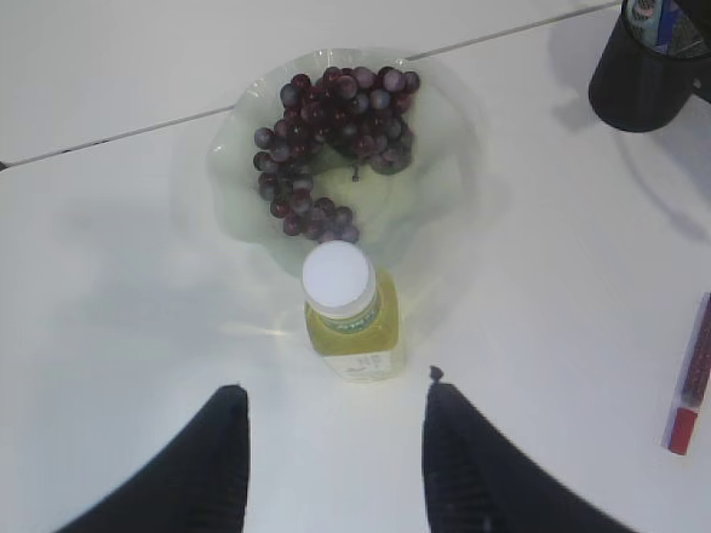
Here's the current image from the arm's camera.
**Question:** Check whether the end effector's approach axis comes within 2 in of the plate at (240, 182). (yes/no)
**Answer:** no

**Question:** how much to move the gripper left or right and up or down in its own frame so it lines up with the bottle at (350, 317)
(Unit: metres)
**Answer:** 0.011 right / 0.073 down

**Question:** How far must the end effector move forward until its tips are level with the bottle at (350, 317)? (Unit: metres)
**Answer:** 0.204

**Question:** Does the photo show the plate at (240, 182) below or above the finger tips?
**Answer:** above

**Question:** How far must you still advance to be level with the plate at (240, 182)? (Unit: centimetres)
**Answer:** 43.5

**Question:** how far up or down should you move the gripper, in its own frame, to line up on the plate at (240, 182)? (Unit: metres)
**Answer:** 0.047 down

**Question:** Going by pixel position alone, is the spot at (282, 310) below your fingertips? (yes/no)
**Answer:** no

